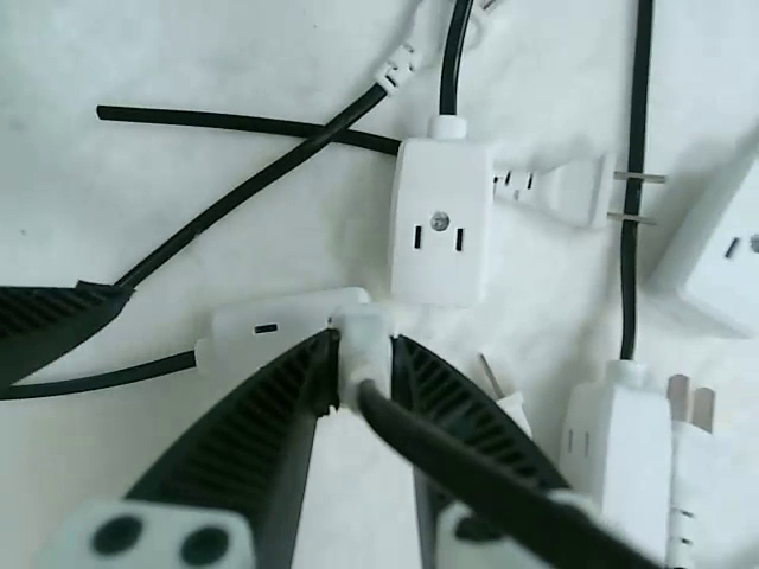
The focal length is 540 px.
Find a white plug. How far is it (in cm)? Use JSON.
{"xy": [441, 210], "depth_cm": 15.5}
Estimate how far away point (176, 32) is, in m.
0.189
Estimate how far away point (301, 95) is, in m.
0.184
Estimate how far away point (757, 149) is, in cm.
17.4
